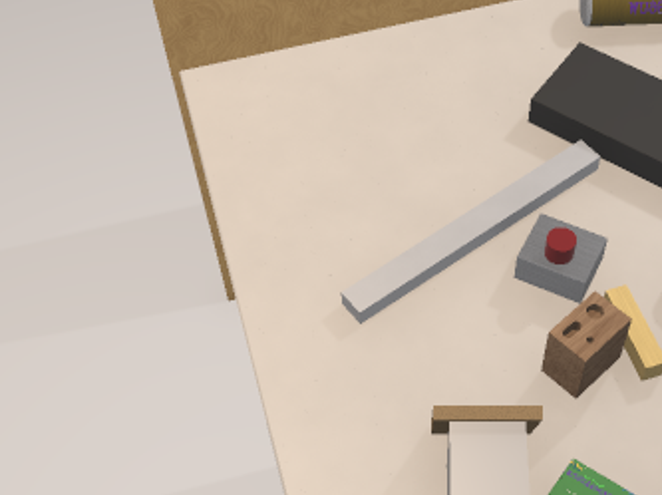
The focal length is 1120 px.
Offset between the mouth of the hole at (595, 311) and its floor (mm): 10
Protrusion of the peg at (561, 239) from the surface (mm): 21
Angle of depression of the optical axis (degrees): 54
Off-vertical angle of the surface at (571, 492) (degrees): 89
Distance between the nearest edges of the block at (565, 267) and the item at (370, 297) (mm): 24
